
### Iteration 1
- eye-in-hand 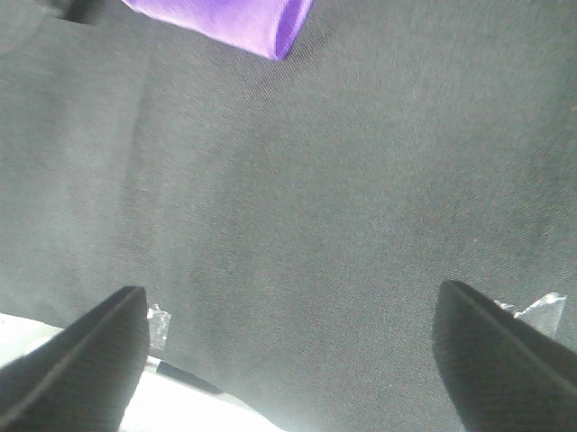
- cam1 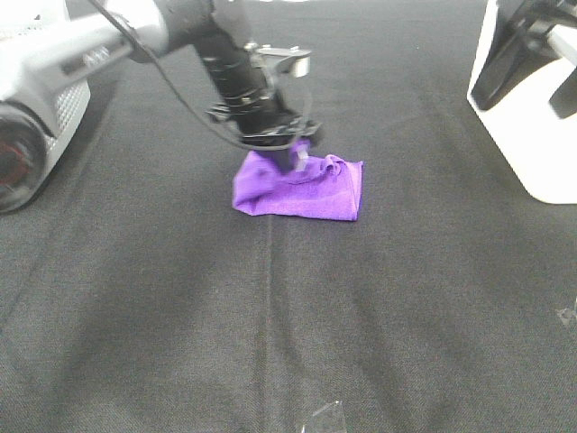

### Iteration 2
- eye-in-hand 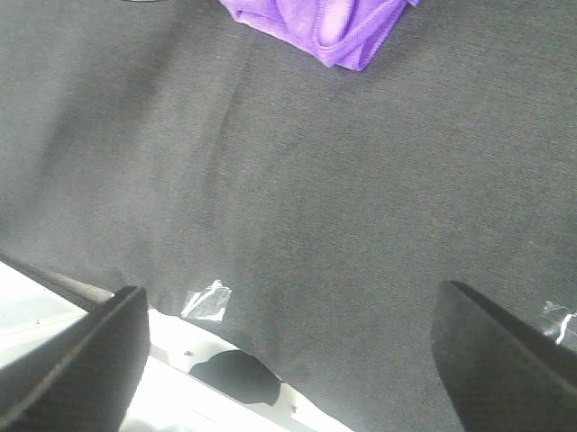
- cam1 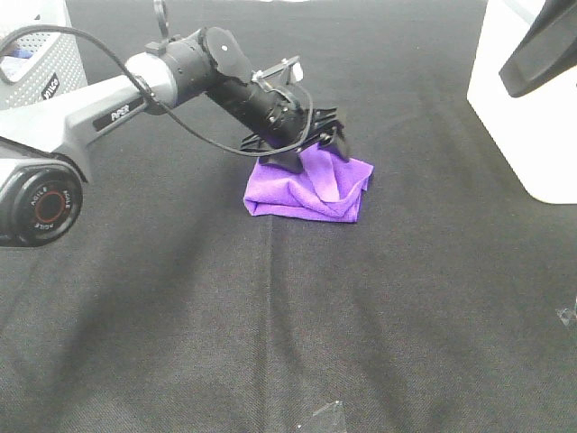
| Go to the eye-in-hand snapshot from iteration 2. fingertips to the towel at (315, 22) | 12.6 in |
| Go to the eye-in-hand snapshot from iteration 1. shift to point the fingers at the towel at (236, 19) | left 1.3 in and up 3.0 in |
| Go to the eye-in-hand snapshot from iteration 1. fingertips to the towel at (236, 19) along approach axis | 10.2 in |
